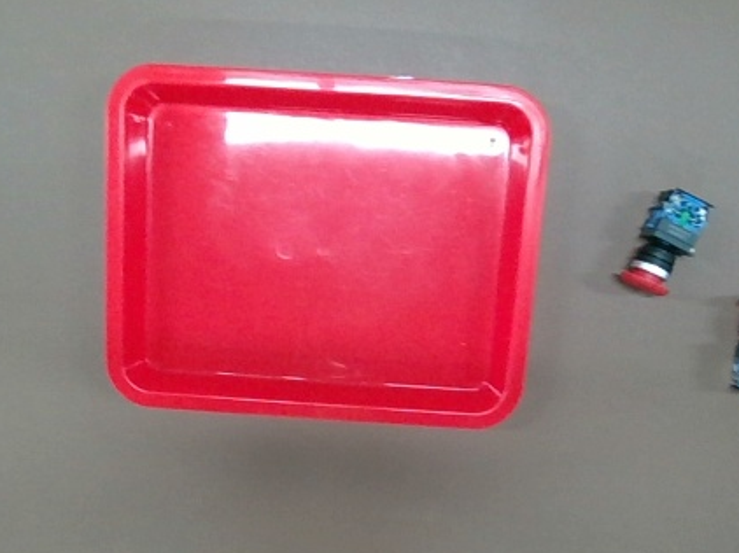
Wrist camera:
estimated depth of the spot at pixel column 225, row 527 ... 57 centimeters.
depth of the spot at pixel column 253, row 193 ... 54 centimeters.
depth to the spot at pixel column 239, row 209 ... 55 centimeters.
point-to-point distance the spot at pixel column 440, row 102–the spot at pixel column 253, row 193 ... 16 centimeters.
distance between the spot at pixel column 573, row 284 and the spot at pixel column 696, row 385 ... 14 centimeters.
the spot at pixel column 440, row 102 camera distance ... 52 centimeters.
